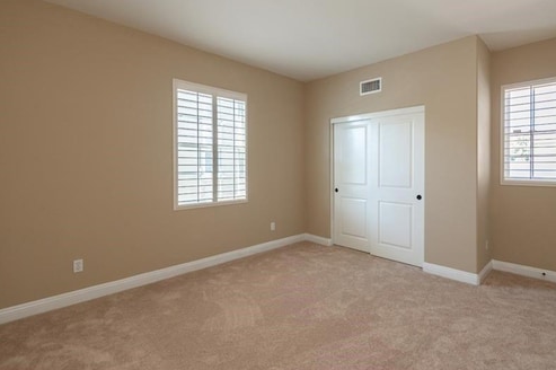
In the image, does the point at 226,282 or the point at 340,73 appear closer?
the point at 226,282

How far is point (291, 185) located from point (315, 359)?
11.1 ft

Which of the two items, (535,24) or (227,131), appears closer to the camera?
(535,24)

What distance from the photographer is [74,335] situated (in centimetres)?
265

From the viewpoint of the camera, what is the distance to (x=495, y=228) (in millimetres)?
3752

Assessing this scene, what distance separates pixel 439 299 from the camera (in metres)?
3.00

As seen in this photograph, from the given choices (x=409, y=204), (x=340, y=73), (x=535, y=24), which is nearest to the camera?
(x=535, y=24)

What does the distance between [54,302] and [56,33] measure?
2636 millimetres

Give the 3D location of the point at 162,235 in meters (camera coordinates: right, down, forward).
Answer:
(-1.40, 0.61, 3.81)

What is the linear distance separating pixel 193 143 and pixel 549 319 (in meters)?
4.30

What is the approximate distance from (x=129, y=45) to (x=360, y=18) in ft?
8.62

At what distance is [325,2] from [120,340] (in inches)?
136

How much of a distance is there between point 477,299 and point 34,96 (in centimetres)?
485

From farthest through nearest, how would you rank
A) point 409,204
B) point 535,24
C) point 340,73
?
point 340,73
point 409,204
point 535,24

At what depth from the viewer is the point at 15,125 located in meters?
2.85

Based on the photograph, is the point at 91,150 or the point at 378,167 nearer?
the point at 91,150

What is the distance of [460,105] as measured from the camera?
10.9ft

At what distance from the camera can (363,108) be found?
4.44m

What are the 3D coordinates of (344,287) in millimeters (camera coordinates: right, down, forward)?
(794, 1180, 3405)

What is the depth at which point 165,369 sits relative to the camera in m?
2.18

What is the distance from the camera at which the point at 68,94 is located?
3.08 metres

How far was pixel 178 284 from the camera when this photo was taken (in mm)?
3648

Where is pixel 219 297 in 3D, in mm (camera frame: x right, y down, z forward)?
(-609, 1194, 3277)
